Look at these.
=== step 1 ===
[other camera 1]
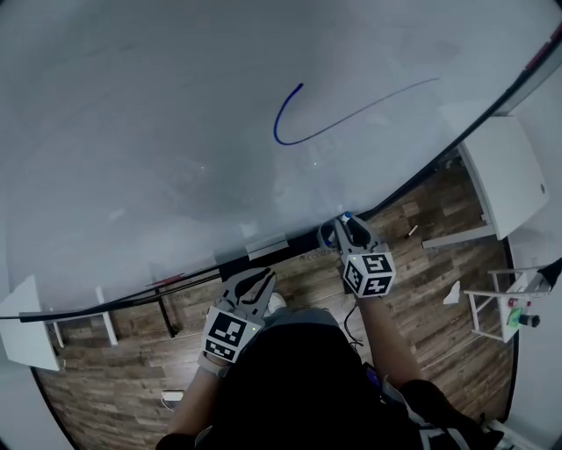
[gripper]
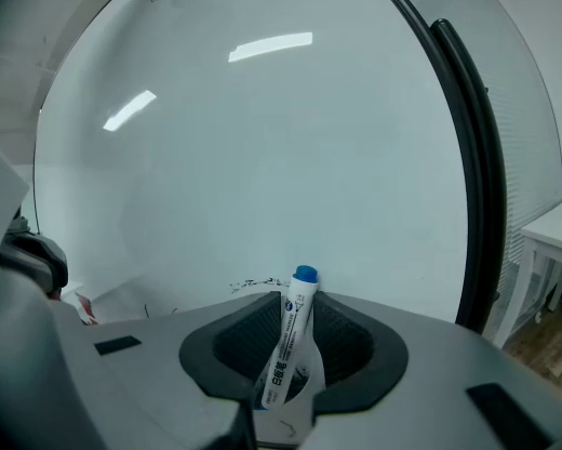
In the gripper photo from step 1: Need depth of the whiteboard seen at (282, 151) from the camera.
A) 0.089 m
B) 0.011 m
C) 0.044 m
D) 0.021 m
A)
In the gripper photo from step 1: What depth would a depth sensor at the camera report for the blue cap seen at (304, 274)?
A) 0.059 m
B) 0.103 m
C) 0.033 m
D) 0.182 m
B)
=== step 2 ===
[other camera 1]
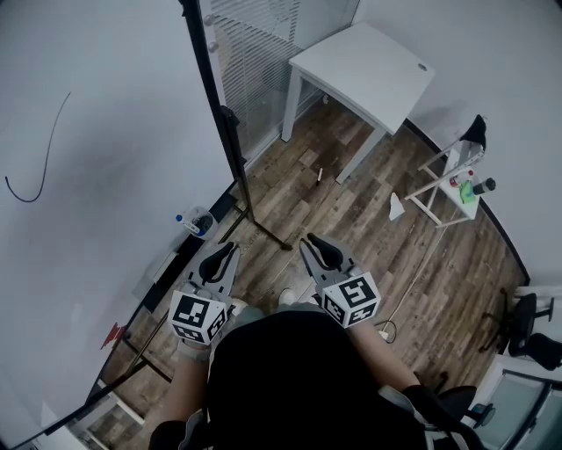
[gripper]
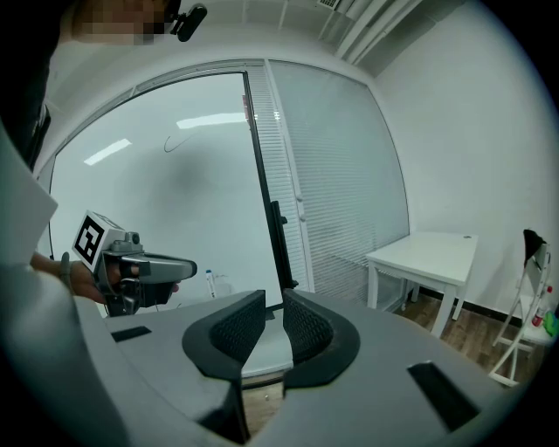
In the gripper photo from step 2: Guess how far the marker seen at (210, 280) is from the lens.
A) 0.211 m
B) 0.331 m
B)
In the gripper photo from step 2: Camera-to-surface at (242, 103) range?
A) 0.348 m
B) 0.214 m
A)
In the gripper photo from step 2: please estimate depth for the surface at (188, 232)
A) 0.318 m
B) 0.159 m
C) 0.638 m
A)
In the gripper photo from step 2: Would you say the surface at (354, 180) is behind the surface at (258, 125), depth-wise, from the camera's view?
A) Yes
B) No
A)
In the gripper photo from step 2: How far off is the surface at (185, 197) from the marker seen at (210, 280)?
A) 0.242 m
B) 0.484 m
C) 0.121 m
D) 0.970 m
A)
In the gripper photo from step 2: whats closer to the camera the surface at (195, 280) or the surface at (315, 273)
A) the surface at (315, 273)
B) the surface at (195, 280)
B)
